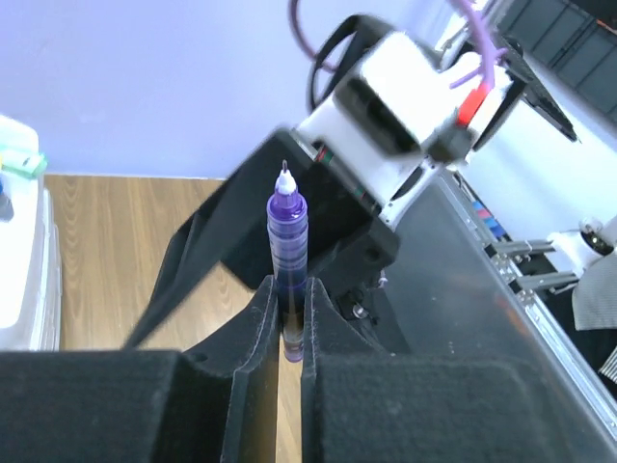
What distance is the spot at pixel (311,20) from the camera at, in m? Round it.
0.67

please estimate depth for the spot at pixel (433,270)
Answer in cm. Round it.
87

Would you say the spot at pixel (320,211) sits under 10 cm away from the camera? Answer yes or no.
no

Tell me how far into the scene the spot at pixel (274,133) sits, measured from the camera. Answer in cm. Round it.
17

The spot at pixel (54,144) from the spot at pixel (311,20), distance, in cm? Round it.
51

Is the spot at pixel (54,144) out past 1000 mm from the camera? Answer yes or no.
no

